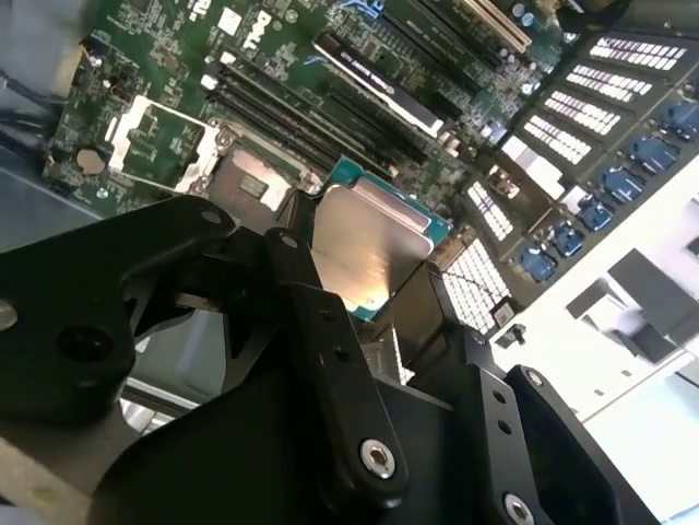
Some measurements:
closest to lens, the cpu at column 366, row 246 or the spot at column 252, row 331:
The spot at column 252, row 331
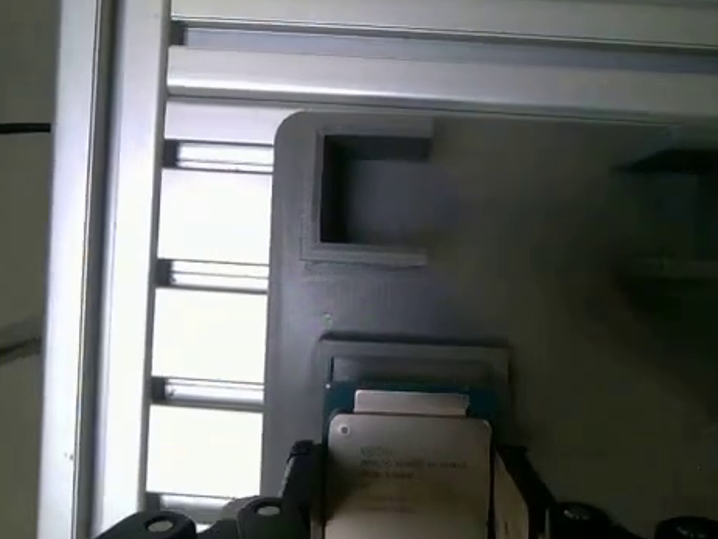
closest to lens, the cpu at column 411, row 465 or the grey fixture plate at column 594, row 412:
The cpu
